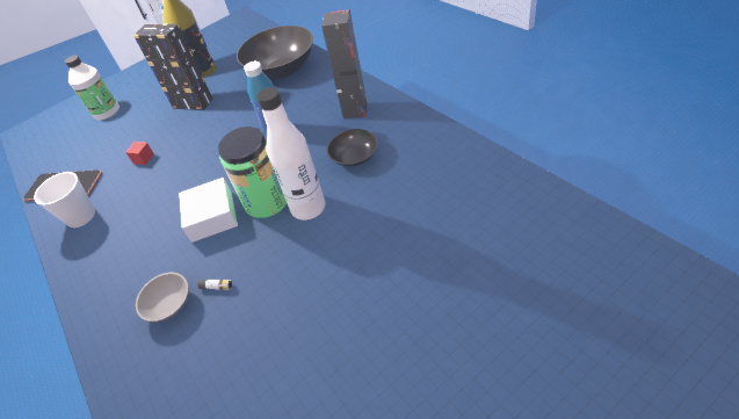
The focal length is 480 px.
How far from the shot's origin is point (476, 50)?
2158 millimetres

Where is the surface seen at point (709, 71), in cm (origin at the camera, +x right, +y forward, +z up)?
(121.8, 184.7, 50.3)

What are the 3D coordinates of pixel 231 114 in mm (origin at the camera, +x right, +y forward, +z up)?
(-299, 1009, 205)

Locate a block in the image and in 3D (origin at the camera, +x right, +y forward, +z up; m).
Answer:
(139, 153), at (-0.458, 0.919, 0.110)

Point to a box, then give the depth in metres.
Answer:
[345,63], 0.843 metres

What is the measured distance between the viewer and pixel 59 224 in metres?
0.86

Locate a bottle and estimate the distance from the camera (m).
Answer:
[189, 29], 1.036 m

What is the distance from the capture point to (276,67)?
99.7cm

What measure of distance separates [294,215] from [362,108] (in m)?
0.27

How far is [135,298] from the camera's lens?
729 mm

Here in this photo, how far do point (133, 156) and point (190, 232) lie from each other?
0.910ft

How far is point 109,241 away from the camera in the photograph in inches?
32.11

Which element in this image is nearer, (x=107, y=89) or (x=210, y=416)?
(x=210, y=416)

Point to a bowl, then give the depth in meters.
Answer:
[352, 146], 0.878 meters

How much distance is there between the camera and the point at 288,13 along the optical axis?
268.6 cm

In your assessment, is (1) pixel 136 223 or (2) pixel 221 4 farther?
(2) pixel 221 4

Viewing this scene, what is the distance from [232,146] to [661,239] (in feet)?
1.98

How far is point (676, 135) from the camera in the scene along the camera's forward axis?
167.0 centimetres

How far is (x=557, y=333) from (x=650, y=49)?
5.899ft

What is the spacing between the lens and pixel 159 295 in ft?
2.37

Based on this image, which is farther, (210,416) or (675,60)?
(675,60)
